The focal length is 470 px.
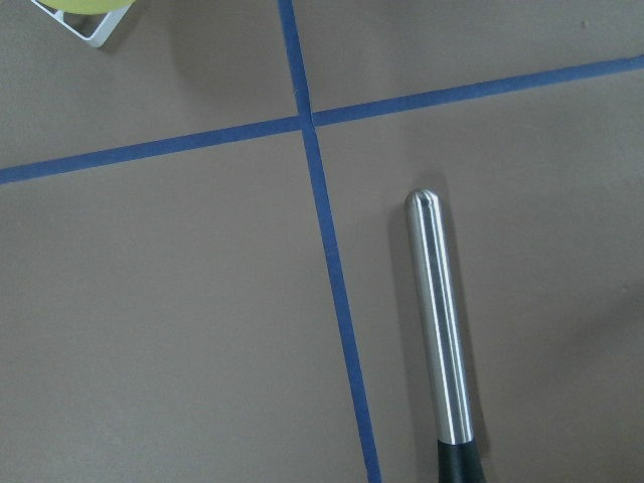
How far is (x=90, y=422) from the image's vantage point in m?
0.326

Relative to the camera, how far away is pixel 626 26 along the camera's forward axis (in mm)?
330

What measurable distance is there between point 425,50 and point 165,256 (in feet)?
0.750

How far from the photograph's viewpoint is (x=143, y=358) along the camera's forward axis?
32.5cm

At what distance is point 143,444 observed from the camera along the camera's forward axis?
32.9 cm

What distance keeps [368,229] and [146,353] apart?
17.7 centimetres

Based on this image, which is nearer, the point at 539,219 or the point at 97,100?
the point at 97,100

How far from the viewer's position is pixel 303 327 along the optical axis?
330 mm

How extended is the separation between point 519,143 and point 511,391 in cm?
17.9

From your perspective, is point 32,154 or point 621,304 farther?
point 621,304

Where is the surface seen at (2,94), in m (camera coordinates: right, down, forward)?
(-0.214, -0.100, 0.311)

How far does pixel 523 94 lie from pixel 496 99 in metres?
0.020

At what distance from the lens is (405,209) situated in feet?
1.061

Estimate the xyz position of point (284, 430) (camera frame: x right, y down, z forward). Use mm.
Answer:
(-27, 132, 334)

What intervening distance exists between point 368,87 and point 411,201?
8.5 centimetres

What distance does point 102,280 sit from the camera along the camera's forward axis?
32.1 centimetres

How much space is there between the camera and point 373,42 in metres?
0.322

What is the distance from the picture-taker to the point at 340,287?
330 millimetres

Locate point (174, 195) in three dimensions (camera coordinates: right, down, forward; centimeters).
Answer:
(-10.1, -3.3, 32.0)

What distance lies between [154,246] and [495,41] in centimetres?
27.6
